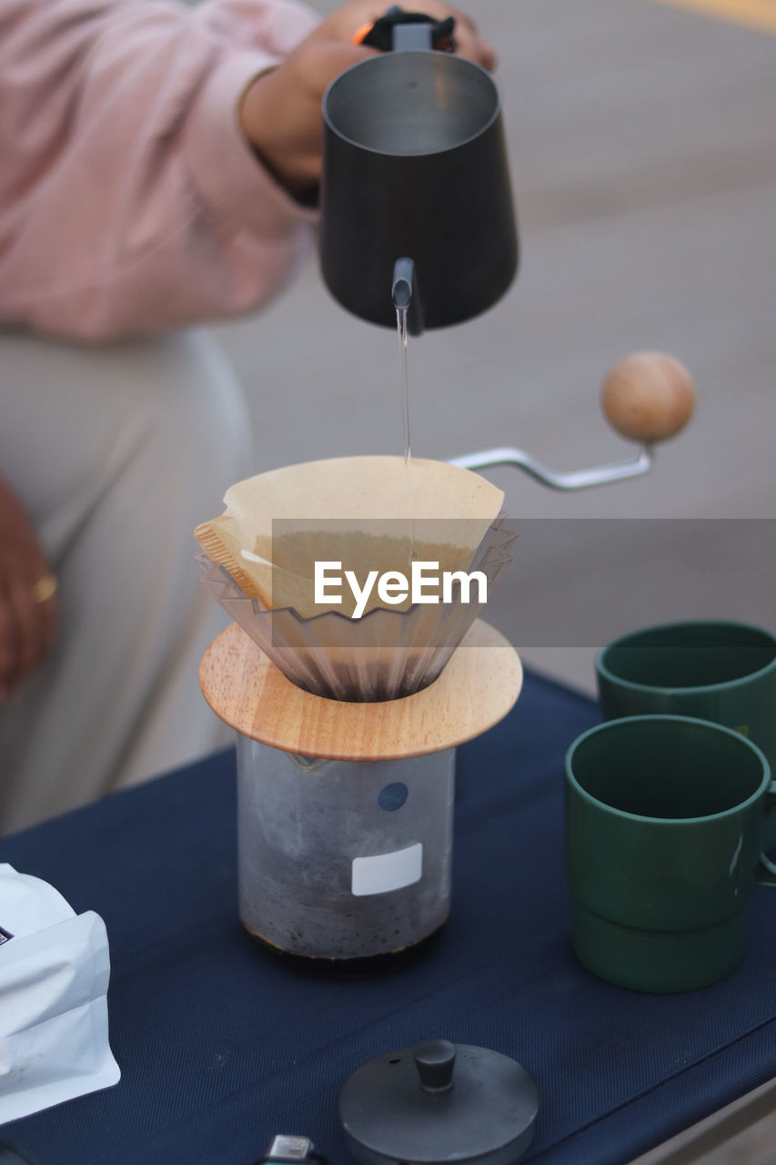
[request] Let me know the depth of the wooden surface @ x=362, y=723. [centimeters]
[reply] 72.6 cm
[request] How far from the camera would you say the hand grinder crank arm @ x=628, y=410 is? [centimeters]
[reply] 90.3 cm
[request] How far should the jaws open to grab the black gooseneck kettle @ x=416, y=187? [centimeters]
[reply] 7.9 cm
[request] I'd like to know the width of the kettle spout @ x=407, y=295. [centimeters]
[reply] 1.1 cm
[request] Need to know how long the wooden surface @ x=362, y=723 is before moving on. [centimeters]
[reply] 11.3 cm
